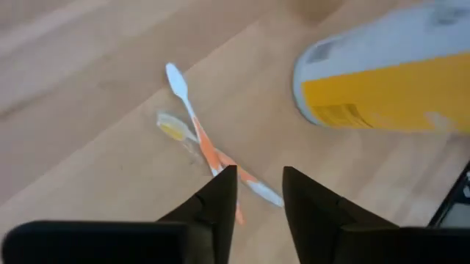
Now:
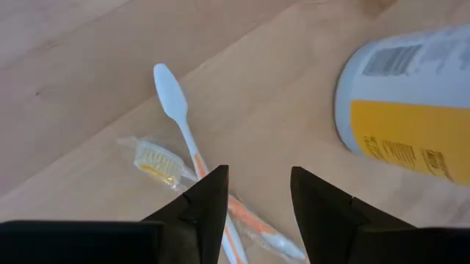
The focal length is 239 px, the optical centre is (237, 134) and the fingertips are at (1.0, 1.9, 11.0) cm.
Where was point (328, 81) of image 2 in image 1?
[284, 73]
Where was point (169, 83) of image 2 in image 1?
[176, 74]
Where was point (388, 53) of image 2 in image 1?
[323, 46]
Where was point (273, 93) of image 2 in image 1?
[245, 81]
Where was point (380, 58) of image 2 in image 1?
[318, 50]
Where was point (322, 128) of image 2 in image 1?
[284, 105]
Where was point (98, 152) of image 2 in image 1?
[135, 119]
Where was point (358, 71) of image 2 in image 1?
[303, 62]
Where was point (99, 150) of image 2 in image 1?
[136, 118]
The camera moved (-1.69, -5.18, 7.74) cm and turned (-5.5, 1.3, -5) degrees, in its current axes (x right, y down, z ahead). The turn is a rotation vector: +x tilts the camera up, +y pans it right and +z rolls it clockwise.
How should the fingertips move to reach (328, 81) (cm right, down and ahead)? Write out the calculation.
In image 1: (284, 73)
Lens distortion: small
Without the rotation = (284, 73) rotated by (5.5, -1.3, 5) degrees = (286, 53)
Parallax in x = 286 − 328 = -42 px
Pixels from centre = 286 − 237 = 49 px
Depth = (focal length × move right − pixels from centre × move ahead) ÷ parallax = (239 × (-1.69) − 49 × 7.74) ÷ (-42) = (-403.91 − 379.26) ÷ (-42) = -783.17 ÷ (-42) = 18.6 cm
Right of the camera = (x − centre x) × depth ÷ focal length = (328 − 237) × 18.6 ÷ 239 = 7.1 cm
Down from the camera = (y − centre y) × depth ÷ focal length = (81 − 134) × 18.6 ÷ 239 = -4.1 cm
From the fingertips = (right, down, depth) − fingertips = (7.1, -4.1, 18.6) − (1.0, 1.9, 11.0) = (6.1, -6.0, 7.6) cm
If I closed now, would that point be between the fingertips? no
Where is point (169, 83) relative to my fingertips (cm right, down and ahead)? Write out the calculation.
In image 1: (176, 74)
Lens distortion: small
Without the rotation = (176, 74) rotated by (5.5, -1.3, 5) degrees = (175, 43)
Parallax in y = 43 − 83 = -40 px
Pixels from centre = 43 − 134 = -91 px
Depth = (focal length × move down − pixels from centre × move ahead) ÷ parallax = (239 × (-5.18) − (-91) × 7.74) ÷ (-40) = (-1238.02 − (-704.34)) ÷ (-40) = -533.68 ÷ (-40) = 13.3 cm
Right of the camera = (x − centre x) × depth ÷ focal length = (169 − 237) × 13.3 ÷ 239 = -3.8 cm
Down from the camera = (y − centre y) × depth ÷ focal length = (83 − 134) × 13.3 ÷ 239 = -2.8 cm
From the fingertips = (right, down, depth) − fingertips = (-3.8, -2.8, 13.3) − (1.0, 1.9, 11.0) = (-4.8, -4.7, 2.3) cm
If I closed now, would that point be between the fingertips? no
